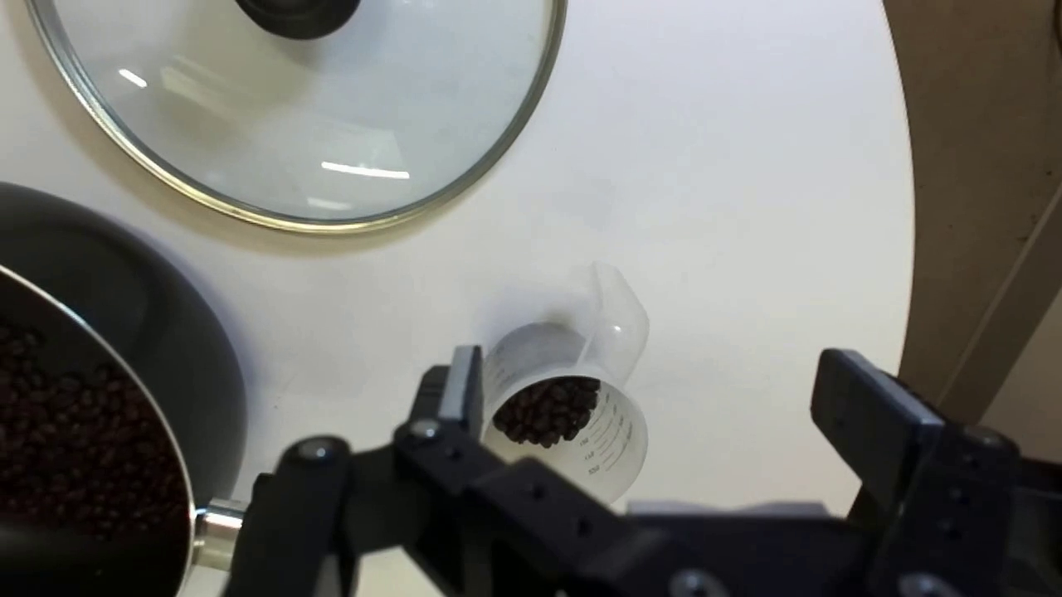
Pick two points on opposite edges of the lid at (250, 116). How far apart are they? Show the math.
Physical size ≈ 21.4 cm
Endpoints: (93, 116), (528, 116)
Apparent size = 528 - 93 = 435 px
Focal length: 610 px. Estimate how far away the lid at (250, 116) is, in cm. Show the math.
Distance from the camera = focal length * physical size / apparent size = 610 * 21.4 / 435 = 30.0 cm
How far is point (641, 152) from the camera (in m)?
0.337
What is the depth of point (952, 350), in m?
1.324
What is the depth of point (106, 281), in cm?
25.1
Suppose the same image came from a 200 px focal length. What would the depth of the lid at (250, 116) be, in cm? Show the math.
Distance from the camera = focal length * physical size / apparent size = 200 * 21.4 / 435 = 9.8 cm
